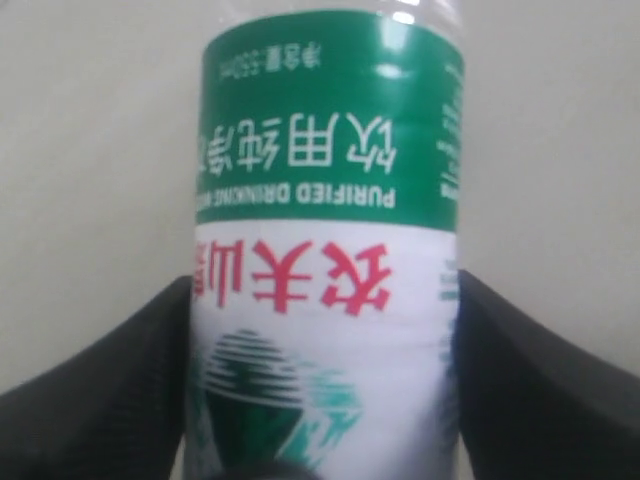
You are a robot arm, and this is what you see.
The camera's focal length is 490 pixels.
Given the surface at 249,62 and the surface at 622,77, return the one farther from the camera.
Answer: The surface at 622,77.
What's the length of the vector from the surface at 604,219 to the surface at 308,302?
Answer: About 9.9 cm.
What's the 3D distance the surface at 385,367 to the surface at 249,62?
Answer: About 6.3 cm.
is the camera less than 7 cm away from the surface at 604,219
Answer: No.
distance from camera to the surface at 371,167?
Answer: About 9.1 cm.
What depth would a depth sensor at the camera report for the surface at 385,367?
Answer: About 9.1 cm.
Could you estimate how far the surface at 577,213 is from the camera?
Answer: About 14.2 cm.
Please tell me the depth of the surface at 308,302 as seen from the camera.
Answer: About 8.9 cm.
